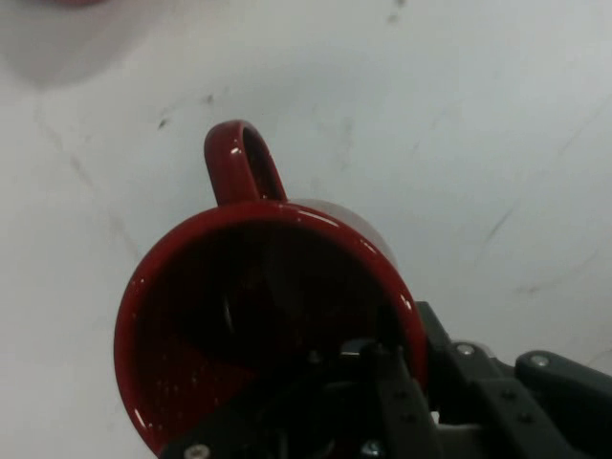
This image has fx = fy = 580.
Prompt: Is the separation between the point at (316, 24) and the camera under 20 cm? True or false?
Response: false

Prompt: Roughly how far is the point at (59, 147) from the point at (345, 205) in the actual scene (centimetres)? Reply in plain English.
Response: Around 19.8 cm, point to point.

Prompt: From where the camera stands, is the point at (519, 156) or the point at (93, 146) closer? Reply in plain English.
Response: The point at (519, 156) is closer.

